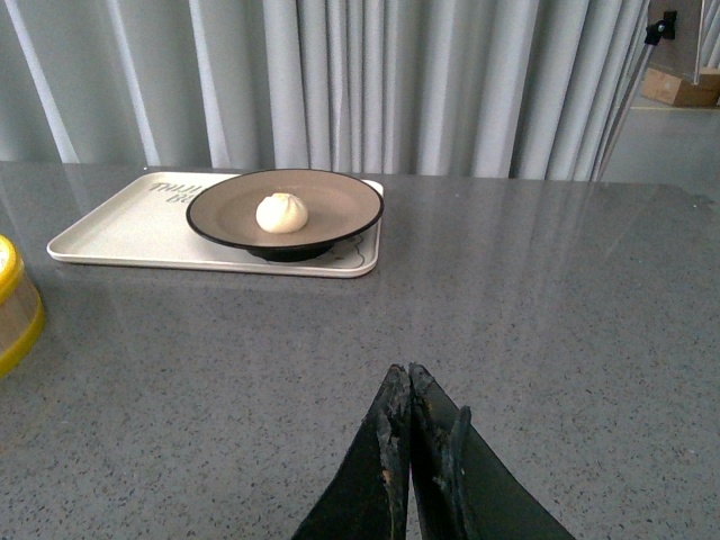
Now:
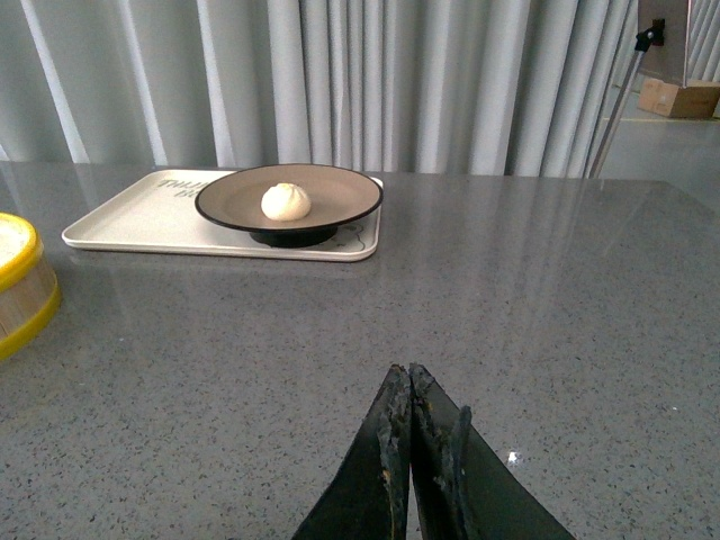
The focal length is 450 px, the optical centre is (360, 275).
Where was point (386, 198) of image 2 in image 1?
[386, 206]
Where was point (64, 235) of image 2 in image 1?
[49, 248]
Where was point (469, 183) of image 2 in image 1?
[473, 187]
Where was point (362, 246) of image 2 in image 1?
[362, 260]
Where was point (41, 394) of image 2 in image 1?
[19, 434]
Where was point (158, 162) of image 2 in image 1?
[150, 162]
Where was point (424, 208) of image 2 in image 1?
[426, 216]
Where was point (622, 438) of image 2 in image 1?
[638, 487]
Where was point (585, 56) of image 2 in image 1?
[595, 56]
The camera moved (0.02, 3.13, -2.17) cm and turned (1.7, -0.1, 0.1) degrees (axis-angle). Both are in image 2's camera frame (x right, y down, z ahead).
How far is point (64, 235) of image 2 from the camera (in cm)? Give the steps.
Match in image 1: (49, 248)
Lens distortion: small
Without the rotation = (49, 248) rotated by (-1.7, 0.1, -0.1) degrees = (51, 262)
Shift in y = 262 - 235 = 27 px
Pixels from centre = 262 - 275 = -13 px
Depth = (focal length * move down - pixels from centre * move ahead) / shift = (450 * 3.13 - (-13) * (-2.17)) / 27 = (1408.5 - 28.21) / 27 = 1380.29 / 27 = 51.1 cm
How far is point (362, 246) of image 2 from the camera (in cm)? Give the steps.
Match in image 1: (362, 260)
Lens distortion: small
Without the rotation = (362, 260) rotated by (-1.7, 0.1, -0.1) degrees = (363, 273)
Shift in y = 273 - 246 = 27 px
Pixels from centre = 273 - 275 = -2 px
Depth = (focal length * move down - pixels from centre * move ahead) / shift = (450 * 3.13 - (-2) * (-2.17)) / 27 = (1408.5 - 4.34) / 27 = 1404.16 / 27 = 52.0 cm
